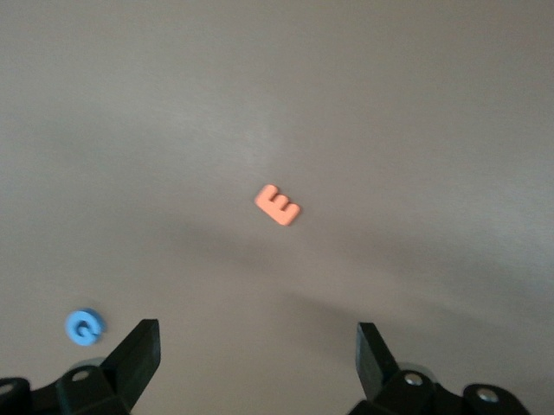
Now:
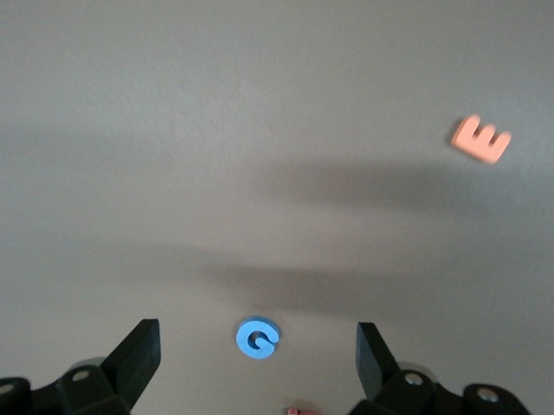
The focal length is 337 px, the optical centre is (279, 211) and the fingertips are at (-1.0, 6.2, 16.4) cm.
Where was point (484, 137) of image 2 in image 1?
[277, 202]
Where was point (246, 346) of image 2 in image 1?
[72, 333]
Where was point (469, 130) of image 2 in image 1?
[267, 195]
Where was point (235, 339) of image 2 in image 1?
[63, 326]
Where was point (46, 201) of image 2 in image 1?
out of view
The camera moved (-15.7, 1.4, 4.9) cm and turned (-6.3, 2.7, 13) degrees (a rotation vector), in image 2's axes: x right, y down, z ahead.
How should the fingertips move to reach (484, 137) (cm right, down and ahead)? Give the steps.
Same point in image 1: (277, 202)
Lens distortion: small
With the camera's turn undone = (277, 202) rotated by (6.3, -2.7, -13) degrees = (255, 167)
Disparity in x = 255 − 484 = -229 px
Pixels from centre = 255 − 279 = -24 px
Depth = (focal length × move right − pixels from centre × move ahead) ÷ disparity = (337 × (-15.7) − (-24) × 4.9) ÷ (-229) = (-5290.9 − (-117.6)) ÷ (-229) = -5173.3 ÷ (-229) = 22.6 cm
Right of the camera ≈ 13.9 cm
Down from the camera ≈ -5.0 cm
Offset = (right, down, depth) − fingertips = (13.9, -5.0, 22.6) − (-1.0, 6.2, 16.4) = (14.9, -11.2, 6.2) cm
Is that point where the fingertips would close? no
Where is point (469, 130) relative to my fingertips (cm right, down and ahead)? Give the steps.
Same point in image 1: (267, 195)
Lens distortion: small
With the camera's turn undone = (267, 195) rotated by (6.3, -2.7, -13) degrees = (243, 163)
Disparity in x = 243 − 469 = -226 px
Pixels from centre = 243 − 279 = -36 px
Depth = (focal length × move right − pixels from centre × move ahead) ÷ disparity = (337 × (-15.7) − (-36) × 4.9) ÷ (-226) = (-5290.9 − (-176.4)) ÷ (-226) = -5114.5 ÷ (-226) = 22.6 cm
Right of the camera ≈ 12.9 cm
Down from the camera ≈ -5.5 cm
Offset = (right, down, depth) − fingertips = (12.9, -5.5, 22.6) − (-1.0, 6.2, 16.4) = (13.9, -11.7, 6.2) cm
Is that point where the fingertips would close? no
